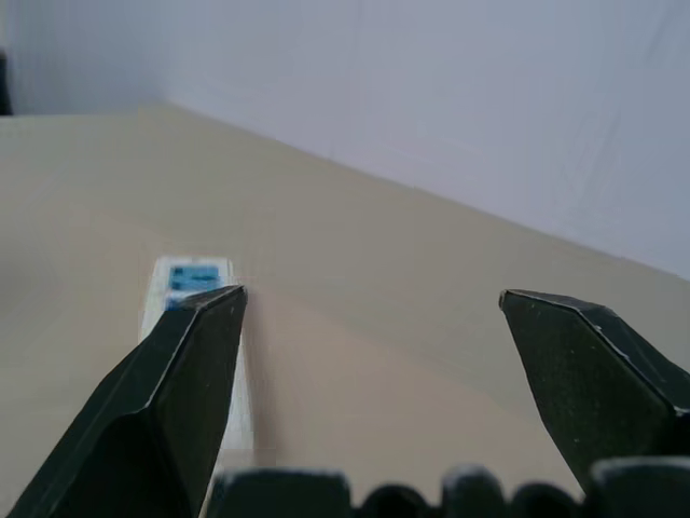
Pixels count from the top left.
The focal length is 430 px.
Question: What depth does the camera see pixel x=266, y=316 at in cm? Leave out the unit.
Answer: 34.0

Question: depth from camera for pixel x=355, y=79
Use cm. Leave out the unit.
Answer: 66.7

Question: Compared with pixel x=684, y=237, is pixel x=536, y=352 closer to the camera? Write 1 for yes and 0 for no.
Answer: 1

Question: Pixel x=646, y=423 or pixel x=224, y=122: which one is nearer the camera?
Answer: pixel x=646, y=423

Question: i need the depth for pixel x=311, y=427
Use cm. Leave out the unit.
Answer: 24.6

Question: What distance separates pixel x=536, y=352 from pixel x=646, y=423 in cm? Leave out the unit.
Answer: 2.8

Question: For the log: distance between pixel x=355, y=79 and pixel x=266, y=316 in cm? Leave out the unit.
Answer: 47.0

